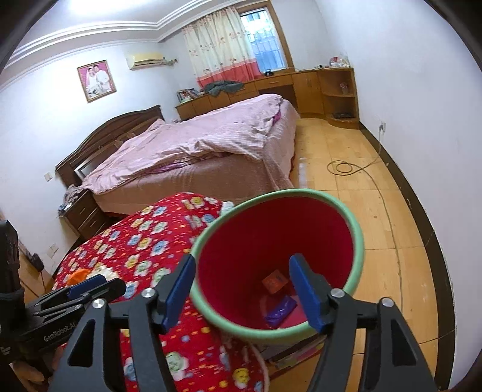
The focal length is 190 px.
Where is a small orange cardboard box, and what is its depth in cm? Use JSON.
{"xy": [274, 281], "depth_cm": 41.2}
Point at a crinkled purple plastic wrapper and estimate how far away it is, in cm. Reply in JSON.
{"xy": [280, 311], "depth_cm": 35.9}
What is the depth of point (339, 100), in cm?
192.9
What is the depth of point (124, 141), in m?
2.110
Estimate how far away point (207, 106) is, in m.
3.033
